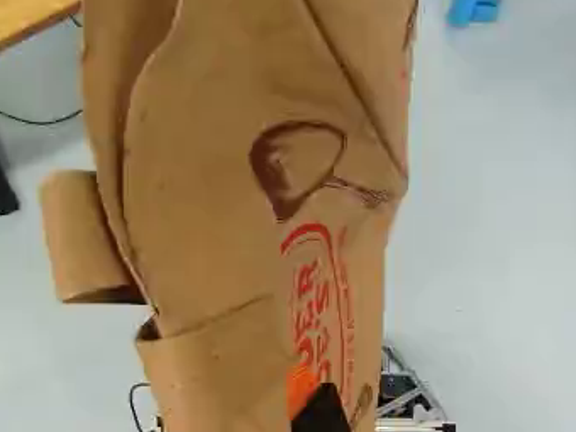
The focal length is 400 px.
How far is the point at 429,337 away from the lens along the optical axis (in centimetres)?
122.9

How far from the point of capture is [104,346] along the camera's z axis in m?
1.245

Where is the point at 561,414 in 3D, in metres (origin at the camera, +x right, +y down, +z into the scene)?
(0.888, 0.635, 1.219)

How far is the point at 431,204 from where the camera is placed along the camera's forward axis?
1.236 m

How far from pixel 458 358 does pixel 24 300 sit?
139.1cm

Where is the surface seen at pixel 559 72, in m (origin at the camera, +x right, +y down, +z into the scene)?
(0.755, -0.390, 1.235)

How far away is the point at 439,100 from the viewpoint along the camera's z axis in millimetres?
1239

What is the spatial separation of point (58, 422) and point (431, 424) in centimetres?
121.6

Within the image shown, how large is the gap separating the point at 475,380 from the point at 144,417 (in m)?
1.085

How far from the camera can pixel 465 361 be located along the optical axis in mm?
1225

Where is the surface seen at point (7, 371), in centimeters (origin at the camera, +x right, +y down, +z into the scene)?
(-93.1, 50.8, 124.3)

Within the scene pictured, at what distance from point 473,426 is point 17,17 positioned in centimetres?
147.6

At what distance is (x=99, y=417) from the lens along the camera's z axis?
48.80 inches

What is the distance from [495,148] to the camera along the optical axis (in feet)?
4.052

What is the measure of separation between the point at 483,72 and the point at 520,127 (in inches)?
7.45

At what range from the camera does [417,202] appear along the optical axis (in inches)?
48.57

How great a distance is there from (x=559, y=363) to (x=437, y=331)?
40.6cm

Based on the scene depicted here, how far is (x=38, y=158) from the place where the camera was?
1.254 metres
